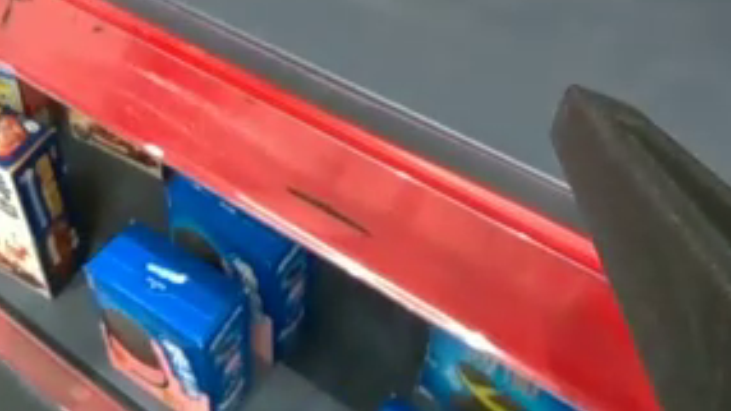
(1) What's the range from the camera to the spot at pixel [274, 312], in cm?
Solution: About 56 cm.
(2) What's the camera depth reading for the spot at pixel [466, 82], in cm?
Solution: Around 24 cm.
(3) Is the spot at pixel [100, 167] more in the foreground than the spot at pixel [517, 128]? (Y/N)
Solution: N
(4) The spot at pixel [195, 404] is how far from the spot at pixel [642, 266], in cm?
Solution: roughly 50 cm
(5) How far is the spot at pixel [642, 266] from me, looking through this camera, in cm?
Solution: Its depth is about 11 cm.
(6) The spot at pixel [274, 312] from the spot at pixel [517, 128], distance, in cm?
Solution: 35 cm or so.
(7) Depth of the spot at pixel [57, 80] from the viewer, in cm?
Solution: About 28 cm from the camera.
